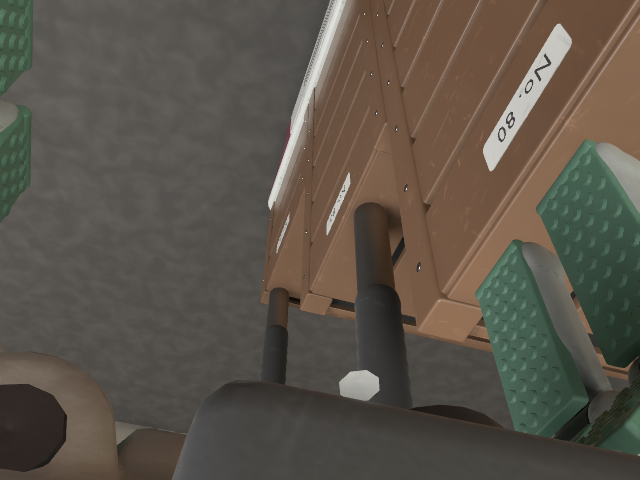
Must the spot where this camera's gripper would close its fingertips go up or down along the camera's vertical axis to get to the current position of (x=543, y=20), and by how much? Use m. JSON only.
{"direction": "up", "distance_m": 0.086}

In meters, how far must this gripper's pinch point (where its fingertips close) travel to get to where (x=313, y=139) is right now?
0.759

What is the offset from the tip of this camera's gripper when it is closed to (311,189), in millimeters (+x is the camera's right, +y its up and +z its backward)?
(-6, 48, -657)

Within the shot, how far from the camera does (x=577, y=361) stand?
0.123 metres

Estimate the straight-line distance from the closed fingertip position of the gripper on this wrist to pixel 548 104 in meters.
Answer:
0.171

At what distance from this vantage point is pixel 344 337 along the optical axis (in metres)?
1.676

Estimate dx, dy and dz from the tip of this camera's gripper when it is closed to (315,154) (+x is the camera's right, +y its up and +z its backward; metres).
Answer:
(-0.001, 0.099, -0.700)

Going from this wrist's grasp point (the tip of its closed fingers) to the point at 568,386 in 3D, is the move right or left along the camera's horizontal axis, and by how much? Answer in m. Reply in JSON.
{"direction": "right", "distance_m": 0.053}

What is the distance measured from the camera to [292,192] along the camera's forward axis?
96.1cm

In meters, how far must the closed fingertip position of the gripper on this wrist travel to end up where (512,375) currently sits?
0.067

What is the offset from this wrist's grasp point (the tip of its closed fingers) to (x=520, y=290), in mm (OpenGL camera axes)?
(51, -29, -6)

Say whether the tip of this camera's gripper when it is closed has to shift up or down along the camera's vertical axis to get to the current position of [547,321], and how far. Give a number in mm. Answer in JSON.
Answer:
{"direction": "down", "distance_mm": 35}

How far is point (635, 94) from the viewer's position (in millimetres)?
244

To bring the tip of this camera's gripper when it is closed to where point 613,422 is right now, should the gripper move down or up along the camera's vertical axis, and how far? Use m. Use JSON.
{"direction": "down", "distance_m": 0.040}

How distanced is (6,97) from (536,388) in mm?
1298

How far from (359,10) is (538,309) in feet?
2.298

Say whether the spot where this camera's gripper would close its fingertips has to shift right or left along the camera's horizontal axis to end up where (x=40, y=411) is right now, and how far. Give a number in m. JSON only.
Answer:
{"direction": "left", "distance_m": 0.017}

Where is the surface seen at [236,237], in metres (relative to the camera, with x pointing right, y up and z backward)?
(-0.197, 0.006, -1.437)

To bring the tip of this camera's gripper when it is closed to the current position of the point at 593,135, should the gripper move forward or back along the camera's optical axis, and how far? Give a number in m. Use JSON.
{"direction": "forward", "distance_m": 0.122}

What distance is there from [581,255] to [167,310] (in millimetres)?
1565
